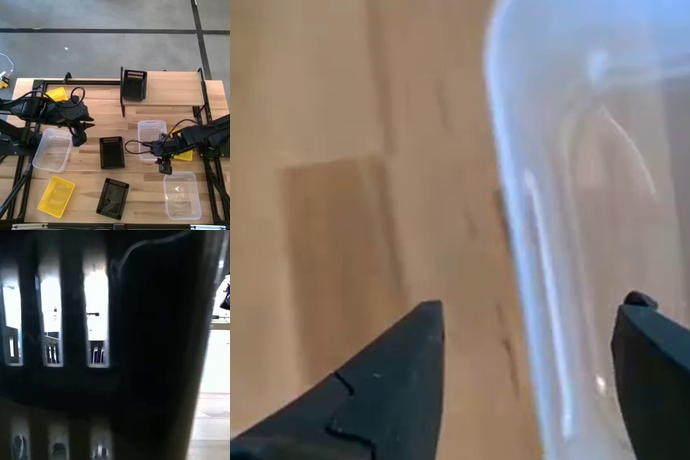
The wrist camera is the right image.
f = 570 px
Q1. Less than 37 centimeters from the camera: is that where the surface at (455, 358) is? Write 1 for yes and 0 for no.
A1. 1

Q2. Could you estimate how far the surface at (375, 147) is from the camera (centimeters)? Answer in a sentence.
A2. Seen from the camera, the surface at (375, 147) lies at a depth of 19.6 centimeters.

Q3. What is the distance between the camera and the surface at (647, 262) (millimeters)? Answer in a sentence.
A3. Along the camera's viewing axis, the surface at (647, 262) is 180 millimeters out.

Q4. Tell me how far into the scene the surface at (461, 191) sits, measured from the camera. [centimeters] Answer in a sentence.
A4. The z-distance from the camera to the surface at (461, 191) is 19.1 centimeters.

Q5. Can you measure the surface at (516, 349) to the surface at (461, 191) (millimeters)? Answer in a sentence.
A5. From the surface at (516, 349) to the surface at (461, 191) it is 56 millimeters.

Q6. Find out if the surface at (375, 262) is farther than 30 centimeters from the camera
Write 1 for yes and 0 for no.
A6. 0

